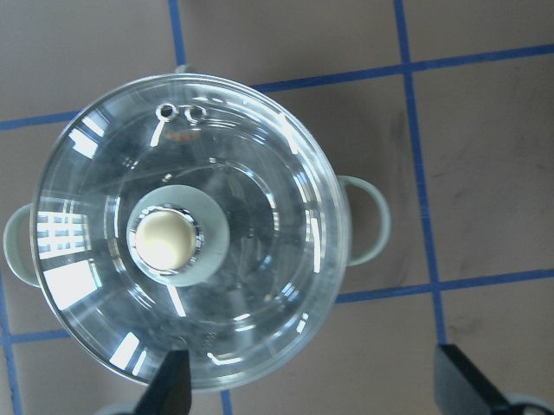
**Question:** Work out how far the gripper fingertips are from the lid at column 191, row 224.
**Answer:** 0.146 m

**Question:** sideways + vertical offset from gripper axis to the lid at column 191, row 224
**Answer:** 0.073 m left, 0.036 m up

